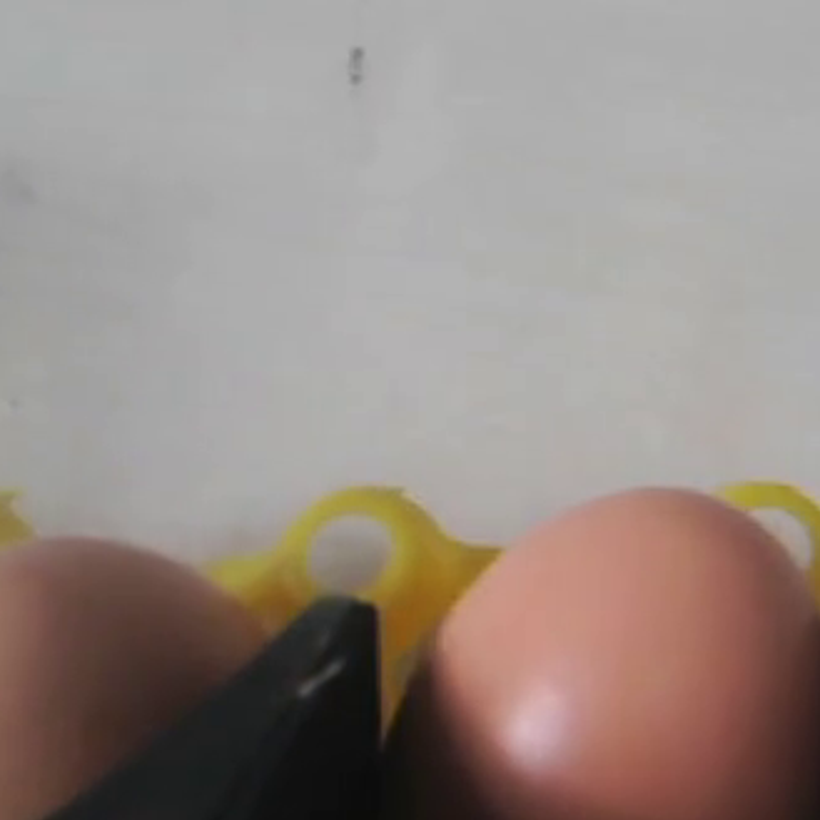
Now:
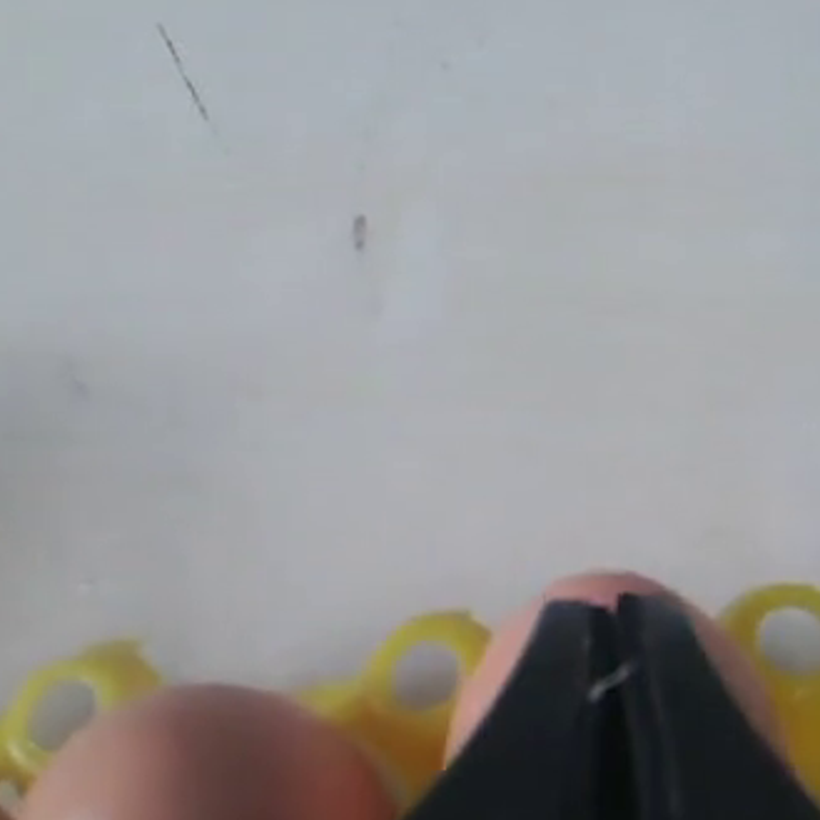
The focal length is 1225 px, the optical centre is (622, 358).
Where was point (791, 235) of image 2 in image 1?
[816, 121]
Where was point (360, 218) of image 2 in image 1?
[357, 50]
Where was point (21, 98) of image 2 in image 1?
out of view
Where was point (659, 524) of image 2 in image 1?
[644, 407]
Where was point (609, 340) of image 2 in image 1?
[610, 209]
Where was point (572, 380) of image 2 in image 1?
[566, 247]
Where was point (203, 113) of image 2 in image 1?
out of view
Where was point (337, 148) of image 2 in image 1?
out of view
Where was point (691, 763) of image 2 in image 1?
on the gripper
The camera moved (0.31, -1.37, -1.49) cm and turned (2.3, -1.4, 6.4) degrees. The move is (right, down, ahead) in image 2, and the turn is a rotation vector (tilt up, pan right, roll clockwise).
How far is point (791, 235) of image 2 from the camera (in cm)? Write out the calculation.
Same point in image 1: (816, 121)
Lens distortion: small
With the camera's turn undone = (816, 121) rotated by (-2.3, 1.4, -6.4) degrees = (820, 149)
Disparity in y = 149 - 235 = -86 px
Pixels from centre = 149 - 358 = -209 px
Depth = (focal length · move down - pixels from centre · move ahead) / disparity = (1225 · (-1.37) - (-209) · (-1.49)) / (-86) = (-1678.25 - 311.41) / (-86) = -1989.66 / (-86) = 23.1 cm
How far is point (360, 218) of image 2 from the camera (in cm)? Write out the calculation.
Same point in image 1: (357, 50)
Lens distortion: small
With the camera's turn undone = (357, 50) rotated by (-2.3, 1.4, -6.4) degrees = (361, 132)
Disparity in y = 132 - 218 = -86 px
Pixels from centre = 132 - 358 = -226 px
Depth = (focal length · move down - pixels from centre · move ahead) / disparity = (1225 · (-1.37) - (-226) · (-1.49)) / (-86) = (-1678.25 - 336.74) / (-86) = -2014.99 / (-86) = 23.4 cm
